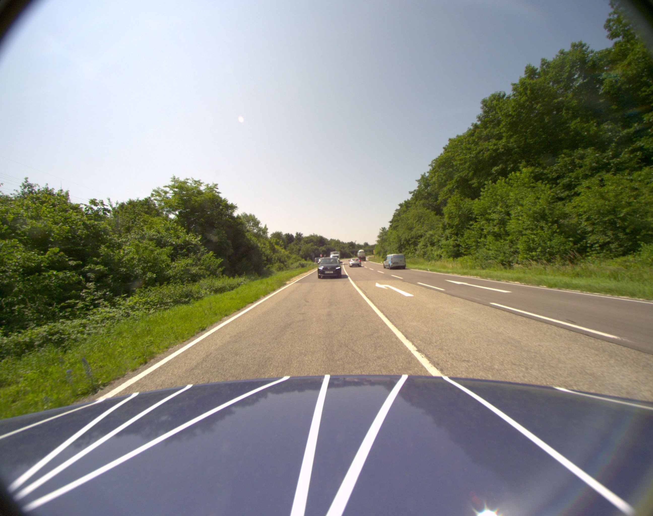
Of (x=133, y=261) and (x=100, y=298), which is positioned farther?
(x=133, y=261)

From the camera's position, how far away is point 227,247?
61.5 feet

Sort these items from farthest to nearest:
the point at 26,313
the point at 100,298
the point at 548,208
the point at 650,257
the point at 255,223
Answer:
the point at 255,223, the point at 548,208, the point at 650,257, the point at 100,298, the point at 26,313

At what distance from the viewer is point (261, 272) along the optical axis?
25435 mm

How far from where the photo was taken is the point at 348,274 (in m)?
22.9

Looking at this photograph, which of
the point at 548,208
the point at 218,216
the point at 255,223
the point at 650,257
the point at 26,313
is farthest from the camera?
the point at 255,223

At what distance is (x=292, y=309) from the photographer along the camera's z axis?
7.79 meters

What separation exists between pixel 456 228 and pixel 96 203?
28.0m

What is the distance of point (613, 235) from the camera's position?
12.0 meters

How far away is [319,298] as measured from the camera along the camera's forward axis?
9689mm

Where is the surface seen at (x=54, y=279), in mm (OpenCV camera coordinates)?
(-7509, 511, 6292)

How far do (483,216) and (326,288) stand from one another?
635 inches

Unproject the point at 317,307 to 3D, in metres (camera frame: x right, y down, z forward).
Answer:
(-0.36, 1.62, 7.94)

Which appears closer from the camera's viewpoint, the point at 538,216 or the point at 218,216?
the point at 538,216

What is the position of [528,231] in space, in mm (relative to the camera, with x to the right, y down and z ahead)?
(13440, -1950, 15370)

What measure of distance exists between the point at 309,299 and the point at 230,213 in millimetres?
18573

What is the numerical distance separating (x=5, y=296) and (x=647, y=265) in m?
23.0

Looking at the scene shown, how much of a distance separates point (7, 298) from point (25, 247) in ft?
8.83

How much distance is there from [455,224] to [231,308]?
73.3 ft

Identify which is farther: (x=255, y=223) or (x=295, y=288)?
(x=255, y=223)

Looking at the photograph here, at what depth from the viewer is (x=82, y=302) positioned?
7.38 meters

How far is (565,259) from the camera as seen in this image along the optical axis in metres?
13.5

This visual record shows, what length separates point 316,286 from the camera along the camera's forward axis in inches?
541
